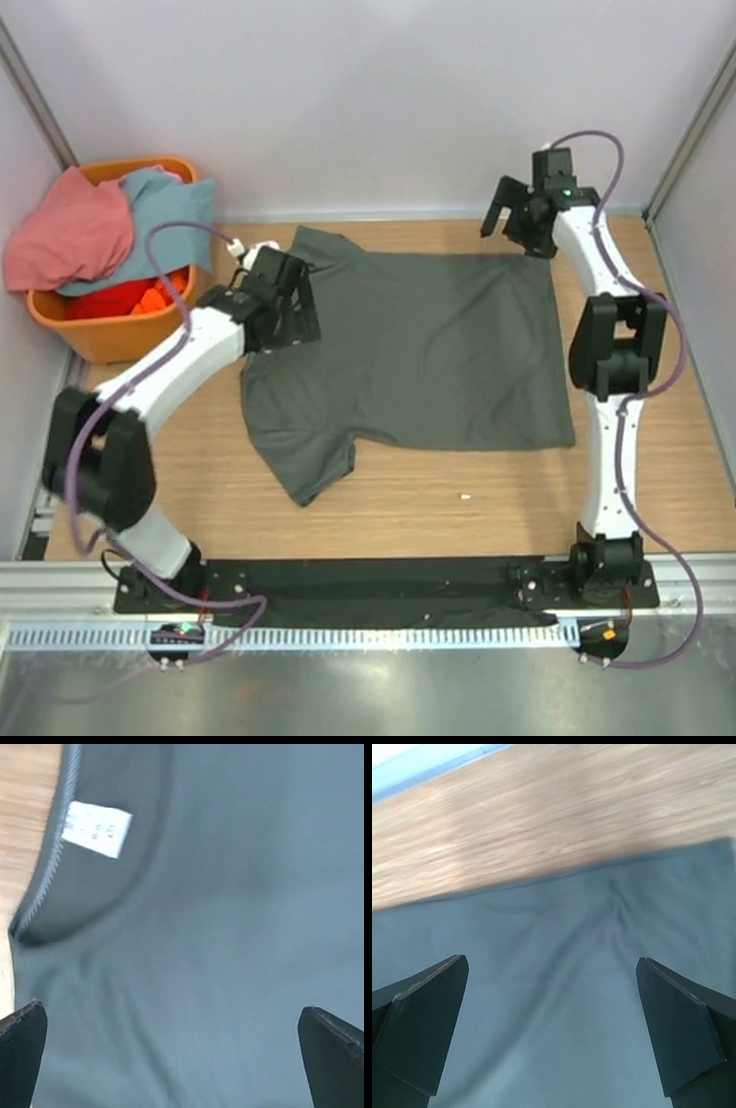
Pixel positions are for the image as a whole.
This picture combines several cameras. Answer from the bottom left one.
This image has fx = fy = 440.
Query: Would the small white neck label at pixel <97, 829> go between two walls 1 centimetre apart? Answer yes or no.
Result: No.
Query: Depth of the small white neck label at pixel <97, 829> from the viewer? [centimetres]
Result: About 24.2 centimetres.
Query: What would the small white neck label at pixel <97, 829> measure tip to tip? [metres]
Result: About 0.033 metres.
